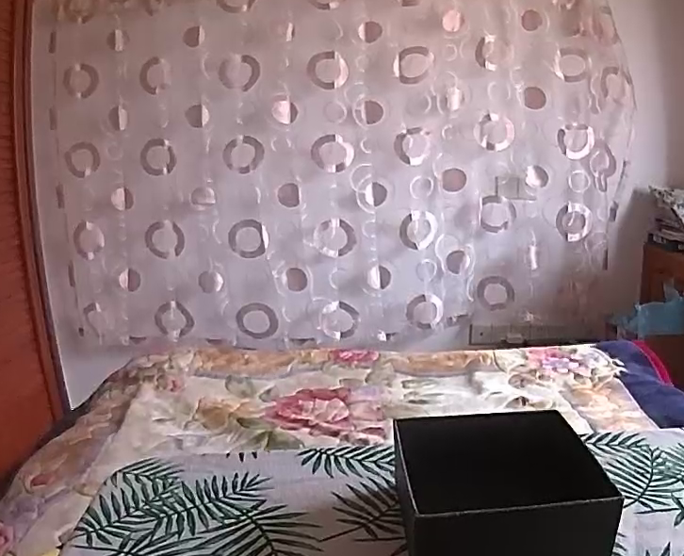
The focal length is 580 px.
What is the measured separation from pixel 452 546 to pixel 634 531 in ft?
0.503

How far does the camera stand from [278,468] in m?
0.464

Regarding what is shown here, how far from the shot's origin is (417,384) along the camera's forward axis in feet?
4.588

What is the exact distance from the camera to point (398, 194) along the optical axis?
7.247 ft

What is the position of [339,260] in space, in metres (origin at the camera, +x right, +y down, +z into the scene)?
(-0.010, -0.068, 2.251)

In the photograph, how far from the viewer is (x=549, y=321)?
2277mm

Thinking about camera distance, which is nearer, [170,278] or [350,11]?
[350,11]

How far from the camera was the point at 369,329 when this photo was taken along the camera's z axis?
2301 millimetres

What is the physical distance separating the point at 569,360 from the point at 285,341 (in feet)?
3.823

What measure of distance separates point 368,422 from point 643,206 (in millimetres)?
1711

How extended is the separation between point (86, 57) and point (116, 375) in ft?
4.520

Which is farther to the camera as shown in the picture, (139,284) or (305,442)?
(139,284)

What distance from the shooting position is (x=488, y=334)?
2.311 meters

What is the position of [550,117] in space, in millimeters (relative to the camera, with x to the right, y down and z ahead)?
(791, -671, 2136)

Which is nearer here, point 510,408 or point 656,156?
point 510,408

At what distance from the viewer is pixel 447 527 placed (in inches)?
11.54

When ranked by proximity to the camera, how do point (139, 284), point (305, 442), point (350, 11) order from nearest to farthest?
point (305, 442) → point (350, 11) → point (139, 284)

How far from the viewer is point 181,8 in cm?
204.7

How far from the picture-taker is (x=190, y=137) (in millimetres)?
2142

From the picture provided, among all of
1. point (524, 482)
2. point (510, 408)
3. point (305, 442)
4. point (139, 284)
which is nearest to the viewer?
point (524, 482)

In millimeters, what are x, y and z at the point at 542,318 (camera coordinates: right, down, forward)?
(815, 147, 2276)

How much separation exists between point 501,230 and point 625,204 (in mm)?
557

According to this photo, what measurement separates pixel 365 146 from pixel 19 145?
129.4 centimetres
